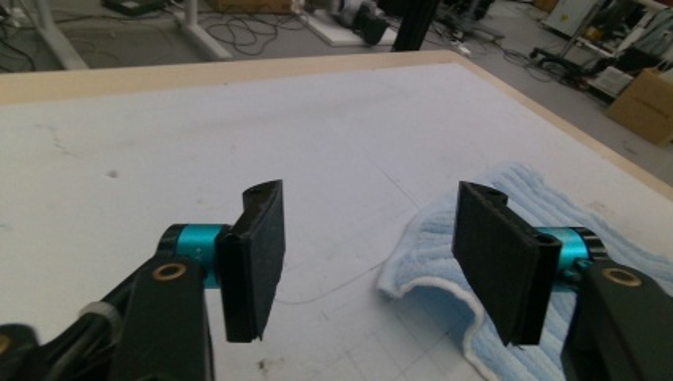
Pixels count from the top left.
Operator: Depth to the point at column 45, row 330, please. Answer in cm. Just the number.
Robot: 15.1
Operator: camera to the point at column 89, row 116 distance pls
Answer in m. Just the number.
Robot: 0.254
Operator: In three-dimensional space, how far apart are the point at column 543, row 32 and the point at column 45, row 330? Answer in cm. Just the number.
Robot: 465.3
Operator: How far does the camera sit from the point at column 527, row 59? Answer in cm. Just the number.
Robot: 304.5
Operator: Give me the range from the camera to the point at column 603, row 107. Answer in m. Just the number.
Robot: 2.676
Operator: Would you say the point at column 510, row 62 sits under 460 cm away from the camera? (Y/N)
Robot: Y.
